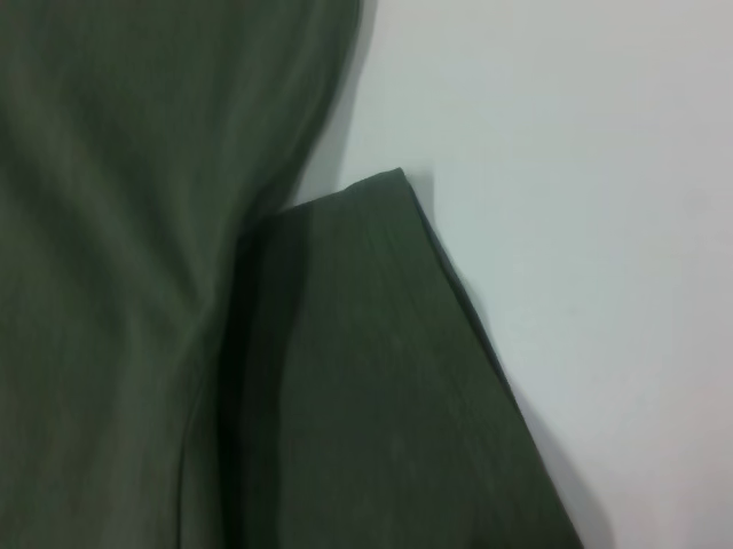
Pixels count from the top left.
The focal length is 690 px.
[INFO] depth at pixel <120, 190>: 28 centimeters
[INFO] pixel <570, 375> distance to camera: 22 centimeters
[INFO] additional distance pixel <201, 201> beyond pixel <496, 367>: 5 centimeters
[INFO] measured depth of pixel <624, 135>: 25 centimeters
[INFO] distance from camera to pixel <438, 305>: 24 centimeters
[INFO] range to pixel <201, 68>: 30 centimeters
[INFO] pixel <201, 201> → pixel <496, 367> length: 13 centimeters
